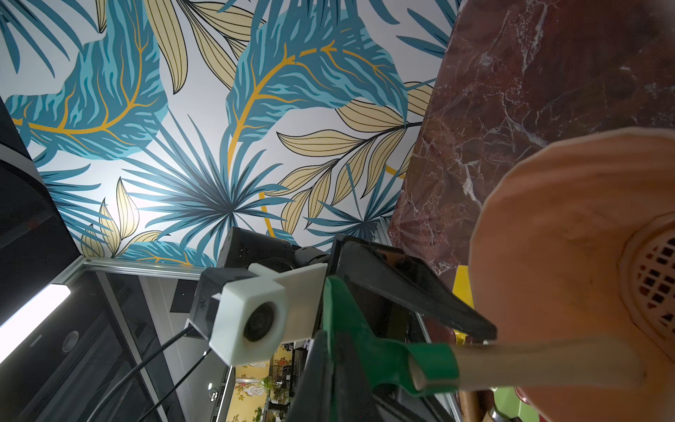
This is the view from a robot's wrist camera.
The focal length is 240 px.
Prompt: Please tell me the depth of the surface at (147,223) as seen from the camera. Don't use digits.
Response: Seventy-one centimetres

Prompt: Tell me the distance from the camera to the surface at (325,158). Don't use digits.
Response: Sixty-four centimetres

Prompt: What is the depth value of the surface at (545,77)? Don't use digits.
Response: Twenty-seven centimetres

